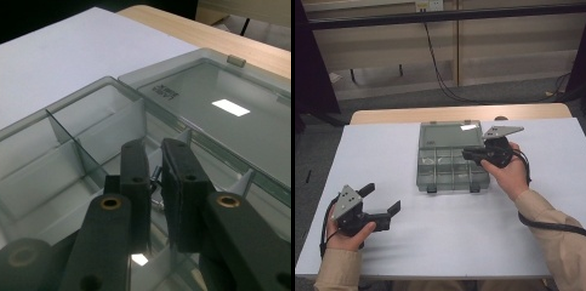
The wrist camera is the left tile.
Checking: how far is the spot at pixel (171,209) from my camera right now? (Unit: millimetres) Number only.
84

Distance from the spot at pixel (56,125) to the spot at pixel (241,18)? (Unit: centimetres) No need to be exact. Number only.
213

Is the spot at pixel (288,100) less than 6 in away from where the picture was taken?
Nope.

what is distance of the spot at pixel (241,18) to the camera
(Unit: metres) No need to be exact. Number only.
1.96

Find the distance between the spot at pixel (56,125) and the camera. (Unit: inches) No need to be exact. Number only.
8

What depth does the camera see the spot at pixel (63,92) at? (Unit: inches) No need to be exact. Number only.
11

